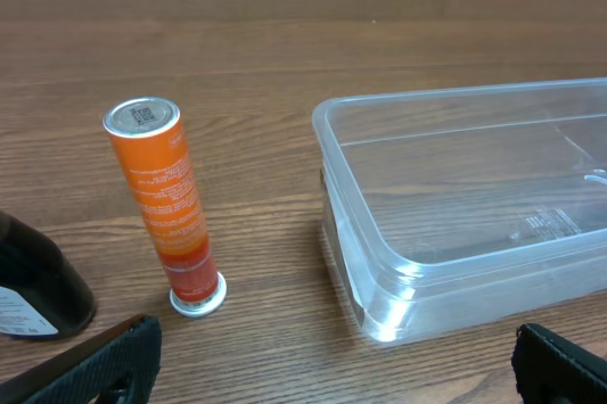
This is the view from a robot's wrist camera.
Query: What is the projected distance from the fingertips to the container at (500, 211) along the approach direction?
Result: 8.3 inches
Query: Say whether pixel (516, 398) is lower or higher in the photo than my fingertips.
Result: lower
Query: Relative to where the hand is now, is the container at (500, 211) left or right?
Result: right
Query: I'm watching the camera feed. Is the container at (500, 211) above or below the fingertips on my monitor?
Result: above
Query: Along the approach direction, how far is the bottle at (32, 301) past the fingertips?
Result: 2.7 inches
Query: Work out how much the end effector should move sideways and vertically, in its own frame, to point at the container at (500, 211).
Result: 5.5 inches right, 2.8 inches down
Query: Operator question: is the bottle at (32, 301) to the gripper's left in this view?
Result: yes
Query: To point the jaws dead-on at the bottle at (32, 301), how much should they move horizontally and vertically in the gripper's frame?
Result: 5.9 inches left, 1.9 inches down
